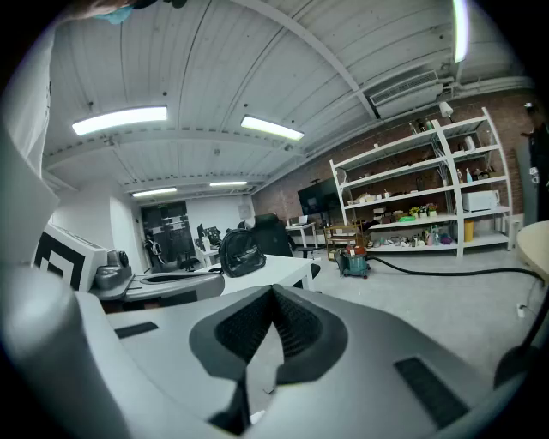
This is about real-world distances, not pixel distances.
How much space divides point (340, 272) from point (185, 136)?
3.235 m

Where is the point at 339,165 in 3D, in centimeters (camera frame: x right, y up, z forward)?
(127.9, 110.4, 225.6)

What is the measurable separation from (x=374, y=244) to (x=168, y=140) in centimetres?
394.3

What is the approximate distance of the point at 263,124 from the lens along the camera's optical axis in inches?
65.66

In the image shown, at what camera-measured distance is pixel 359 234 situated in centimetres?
205.2

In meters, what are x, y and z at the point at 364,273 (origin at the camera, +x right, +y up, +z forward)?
(1.259, -0.713, 1.504)

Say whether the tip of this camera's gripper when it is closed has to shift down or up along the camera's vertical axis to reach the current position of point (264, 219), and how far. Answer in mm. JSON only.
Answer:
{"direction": "up", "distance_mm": 83}

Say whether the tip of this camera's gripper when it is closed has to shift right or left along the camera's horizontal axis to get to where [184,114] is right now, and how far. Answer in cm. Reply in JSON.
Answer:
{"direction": "left", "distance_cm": 130.3}

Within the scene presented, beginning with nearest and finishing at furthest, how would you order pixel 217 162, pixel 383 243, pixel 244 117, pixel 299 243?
pixel 244 117 → pixel 383 243 → pixel 217 162 → pixel 299 243

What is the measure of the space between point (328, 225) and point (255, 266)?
262.7 centimetres

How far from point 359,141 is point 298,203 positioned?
2.411 metres

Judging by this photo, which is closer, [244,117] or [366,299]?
[366,299]

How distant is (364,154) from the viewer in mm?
1821

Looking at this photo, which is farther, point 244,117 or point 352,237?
point 352,237

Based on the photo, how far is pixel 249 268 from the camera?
0.762 meters

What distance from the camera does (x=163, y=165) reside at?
7.670ft

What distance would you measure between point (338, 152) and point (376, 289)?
2.940 metres

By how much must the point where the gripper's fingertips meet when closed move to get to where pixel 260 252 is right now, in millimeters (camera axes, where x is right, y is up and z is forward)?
(-89, -165, 811)

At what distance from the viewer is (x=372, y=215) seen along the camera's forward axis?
2.370m

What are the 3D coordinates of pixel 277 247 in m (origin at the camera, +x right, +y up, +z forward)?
(0.047, -0.311, 1.587)

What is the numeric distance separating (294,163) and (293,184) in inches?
26.76

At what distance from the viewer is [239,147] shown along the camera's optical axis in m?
2.682

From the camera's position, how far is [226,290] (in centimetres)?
58.6

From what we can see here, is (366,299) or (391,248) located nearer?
(366,299)

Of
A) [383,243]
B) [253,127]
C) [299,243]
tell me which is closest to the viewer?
[253,127]

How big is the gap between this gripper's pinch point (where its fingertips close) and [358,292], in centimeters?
177.3

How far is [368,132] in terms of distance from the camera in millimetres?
2054
